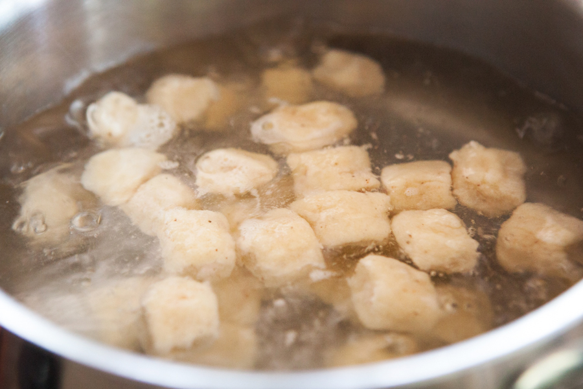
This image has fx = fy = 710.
Prompt: How far from the camera would you say the submerged dumpling at 304,127 is? I need it in millimeters.
Response: From the viewpoint of this photo, the submerged dumpling at 304,127 is 214 millimeters away.

Prompt: Can you estimate how long the submerged dumpling at 304,127 is? I need it in millimeters.
Response: At full length, the submerged dumpling at 304,127 measures close to 32 millimeters.

